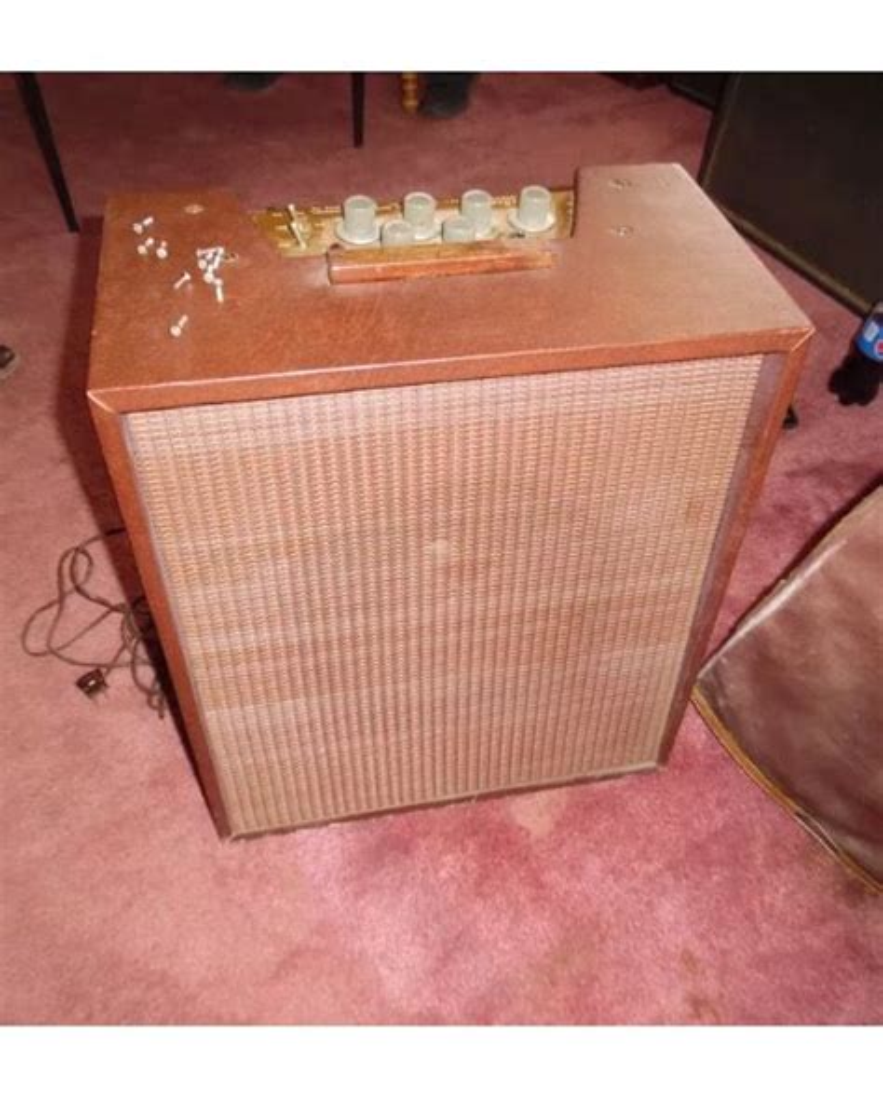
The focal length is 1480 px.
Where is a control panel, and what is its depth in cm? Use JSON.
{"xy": [420, 222], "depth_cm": 111.1}
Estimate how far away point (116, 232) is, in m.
1.112
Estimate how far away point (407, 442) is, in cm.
105.0
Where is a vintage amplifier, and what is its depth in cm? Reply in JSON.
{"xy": [436, 479], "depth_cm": 107.5}
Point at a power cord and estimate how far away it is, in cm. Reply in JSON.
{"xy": [129, 629], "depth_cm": 157.7}
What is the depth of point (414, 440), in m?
1.050
